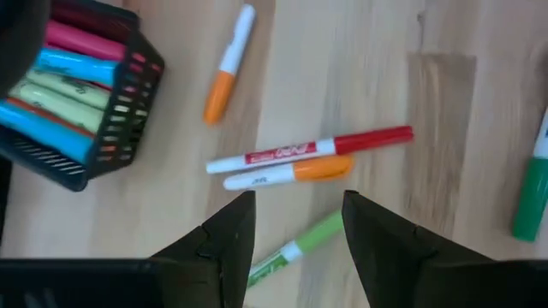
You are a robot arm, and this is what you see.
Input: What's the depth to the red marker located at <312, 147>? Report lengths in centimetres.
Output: ~17.7cm.
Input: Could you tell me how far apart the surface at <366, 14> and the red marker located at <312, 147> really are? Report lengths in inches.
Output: ~3.7in.
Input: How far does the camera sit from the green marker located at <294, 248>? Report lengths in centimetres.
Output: ~18.1cm.
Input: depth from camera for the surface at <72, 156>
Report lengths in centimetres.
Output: ~18.8cm.
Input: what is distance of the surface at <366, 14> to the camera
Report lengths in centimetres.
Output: ~18.1cm.
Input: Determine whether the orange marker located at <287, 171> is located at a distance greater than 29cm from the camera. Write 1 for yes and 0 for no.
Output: 0
